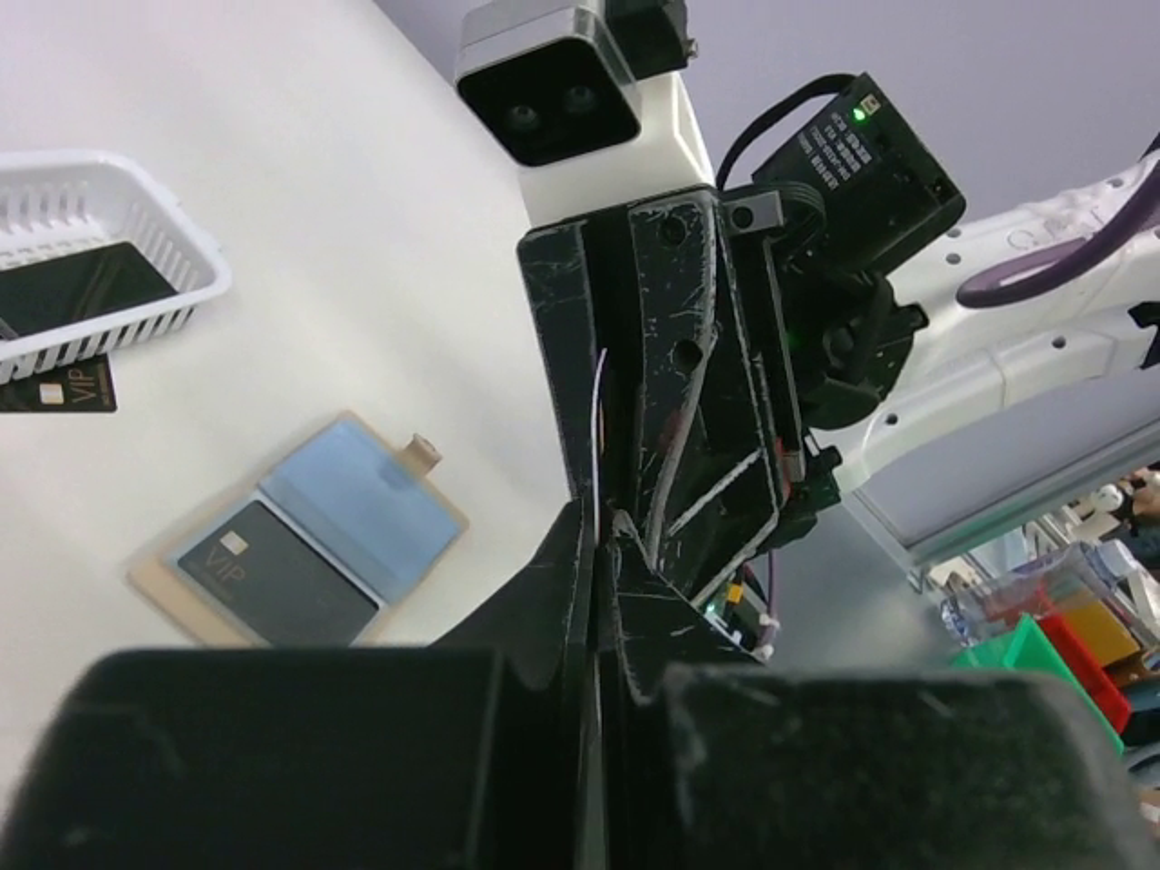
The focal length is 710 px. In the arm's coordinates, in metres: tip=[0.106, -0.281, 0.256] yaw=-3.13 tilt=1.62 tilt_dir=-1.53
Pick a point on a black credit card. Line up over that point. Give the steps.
Black credit card: at (49, 294)
Going straight down, the gripper lands at: (254, 805)
Offset right in the picture ≈ -0.173 m
Offset up in the picture ≈ 0.203 m
Picture right, in the arm's axes = (cos(yaw), sin(yaw)) = (cos(-3.13), sin(-3.13)) = (-1.000, -0.012)
Picture up, in the arm's axes = (-sin(yaw), cos(yaw)) = (0.012, -1.000)
Move = offset right × picture right + offset up × picture up = -0.173 × (-1.000, -0.012) + 0.203 × (0.012, -1.000) = (0.175, -0.201) m
New position = tip + move = (0.106, -0.281) + (0.175, -0.201) = (0.281, -0.482) m
Distance to move = √(0.175² + (-0.201)²) = 0.267 m
Lined up to begin with (within 0.02 m)? 0.267 ≥ 0.02, so no
